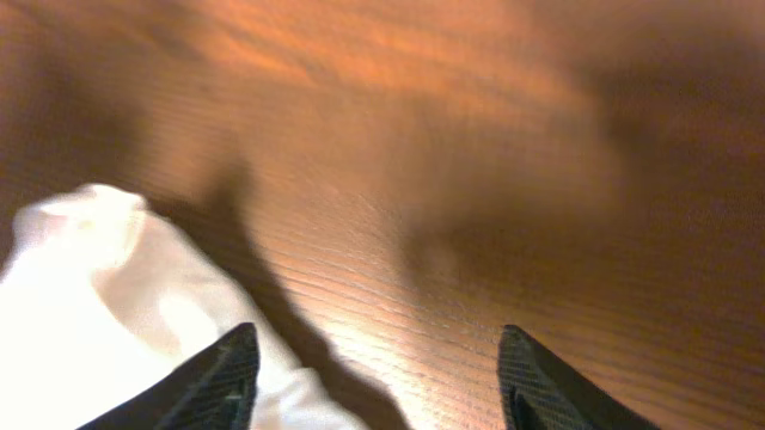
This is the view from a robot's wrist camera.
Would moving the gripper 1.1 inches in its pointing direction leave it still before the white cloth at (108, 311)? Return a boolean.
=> true
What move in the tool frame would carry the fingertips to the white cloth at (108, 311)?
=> left: 4.5 inches; down: 1.3 inches; forward: 2.2 inches
